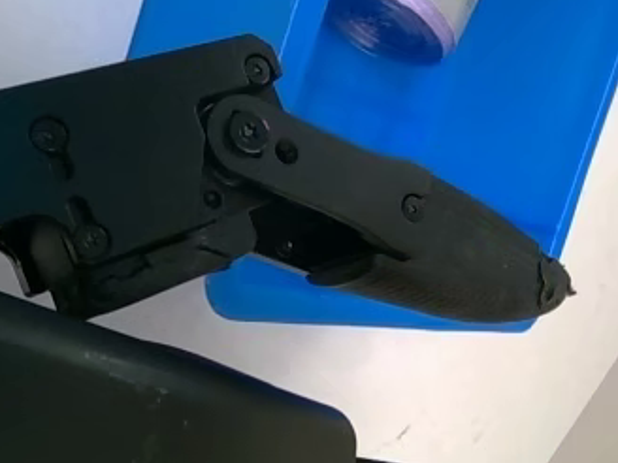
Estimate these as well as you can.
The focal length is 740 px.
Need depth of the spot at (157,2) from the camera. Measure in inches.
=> 8.2
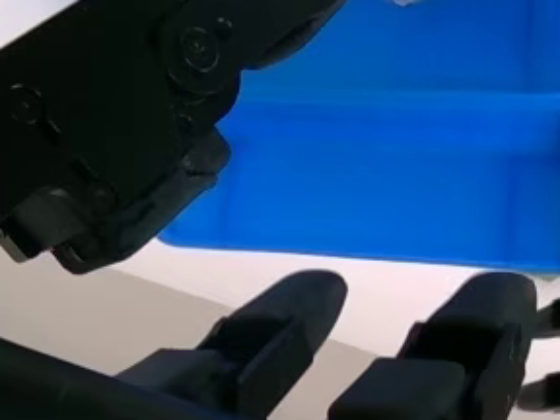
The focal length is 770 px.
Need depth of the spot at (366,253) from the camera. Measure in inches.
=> 17.0
